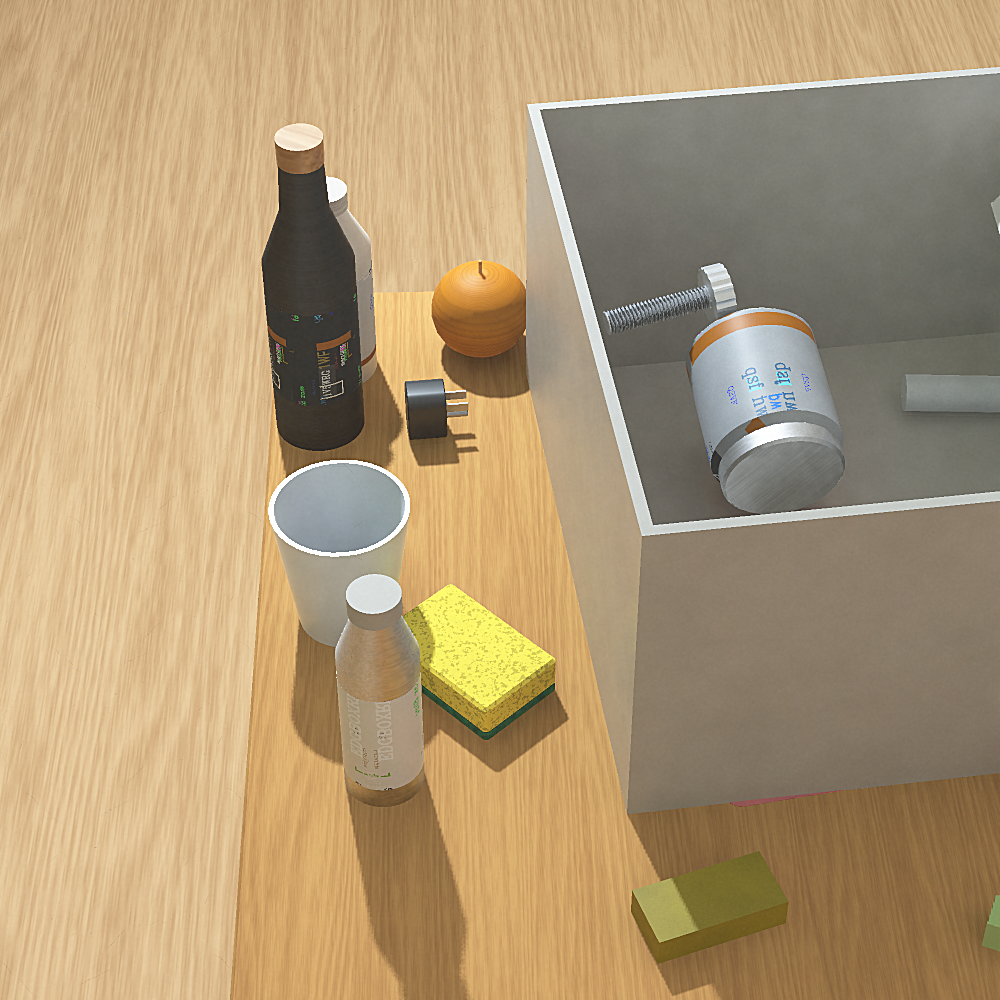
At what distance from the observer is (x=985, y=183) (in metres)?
1.509

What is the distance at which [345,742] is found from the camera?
4.158ft

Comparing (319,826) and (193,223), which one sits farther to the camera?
(193,223)

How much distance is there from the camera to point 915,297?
5.146 feet

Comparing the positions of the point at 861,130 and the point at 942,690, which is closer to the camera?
the point at 942,690

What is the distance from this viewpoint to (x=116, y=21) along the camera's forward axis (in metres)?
3.706

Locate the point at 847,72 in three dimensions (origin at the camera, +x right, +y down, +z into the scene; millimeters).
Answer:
(554, -682, 3583)

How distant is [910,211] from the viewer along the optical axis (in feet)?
4.976

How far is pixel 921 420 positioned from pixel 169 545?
4.741ft

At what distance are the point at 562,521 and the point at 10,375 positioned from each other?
174.4 cm

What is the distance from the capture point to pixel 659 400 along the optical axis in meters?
1.547

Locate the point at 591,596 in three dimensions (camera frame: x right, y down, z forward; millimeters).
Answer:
(55, 58, 1345)

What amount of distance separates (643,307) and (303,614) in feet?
0.956

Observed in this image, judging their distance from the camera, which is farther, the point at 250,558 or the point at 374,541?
the point at 250,558

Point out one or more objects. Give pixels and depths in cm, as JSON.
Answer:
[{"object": "bolt", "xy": [705, 298], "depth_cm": 143.3}, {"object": "cup", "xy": [337, 524], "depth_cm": 139.5}]

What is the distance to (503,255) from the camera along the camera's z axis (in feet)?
10.596

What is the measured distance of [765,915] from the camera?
1.216 meters

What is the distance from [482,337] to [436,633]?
278 mm
